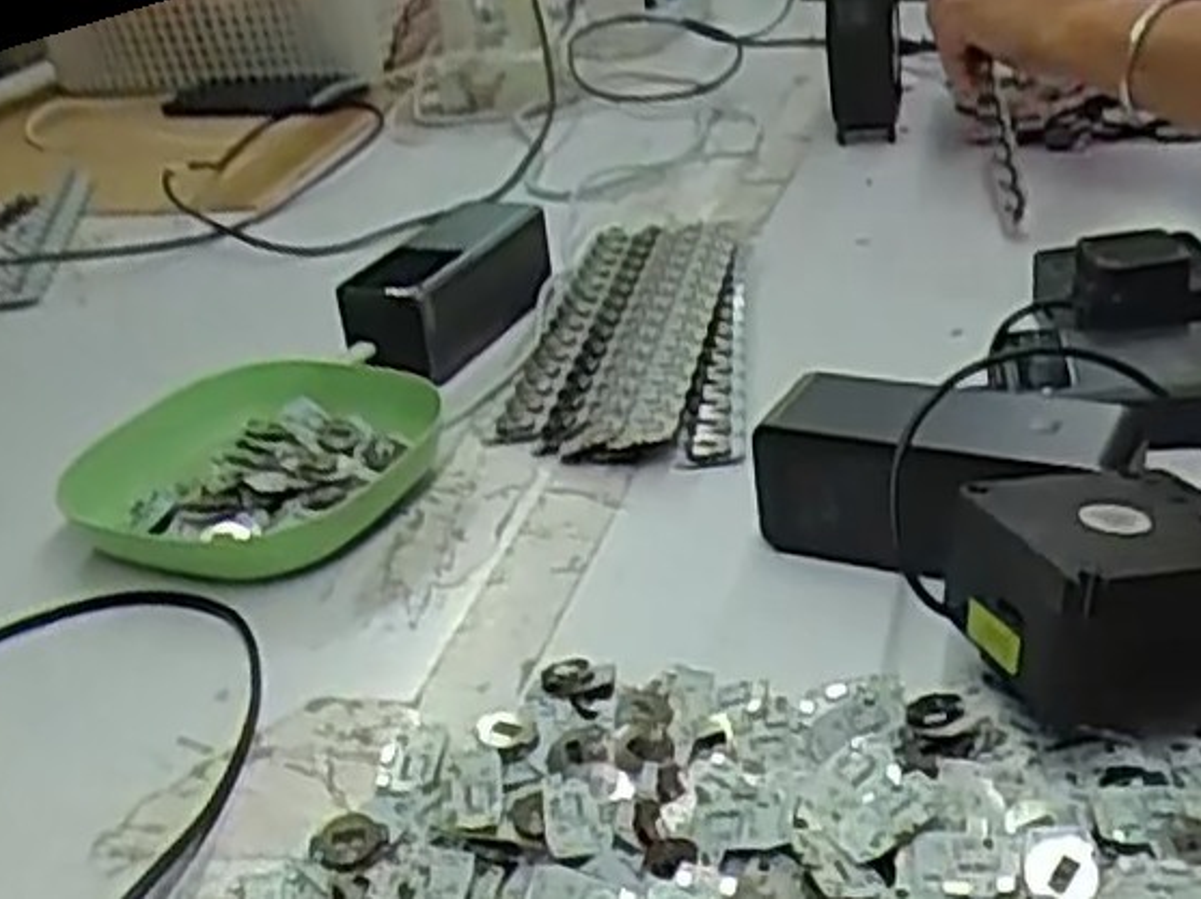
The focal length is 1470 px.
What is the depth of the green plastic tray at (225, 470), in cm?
63.4
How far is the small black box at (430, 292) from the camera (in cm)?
77.4
